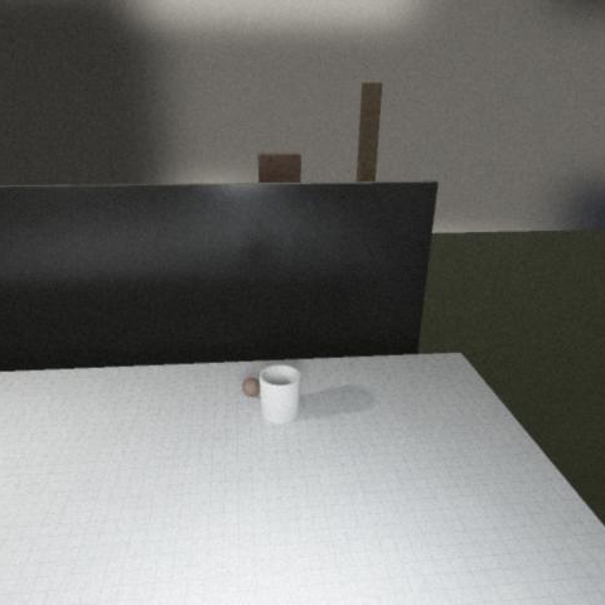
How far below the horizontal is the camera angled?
Approx. 23 deg
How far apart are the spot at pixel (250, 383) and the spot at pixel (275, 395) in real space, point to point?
Approx. 4 in
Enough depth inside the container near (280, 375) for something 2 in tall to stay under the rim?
Yes
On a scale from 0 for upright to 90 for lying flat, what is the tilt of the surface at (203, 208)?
Approx. 0 deg
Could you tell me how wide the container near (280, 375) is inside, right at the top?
Approx. 3 in
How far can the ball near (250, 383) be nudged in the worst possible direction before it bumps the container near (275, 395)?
Approx. 1 in
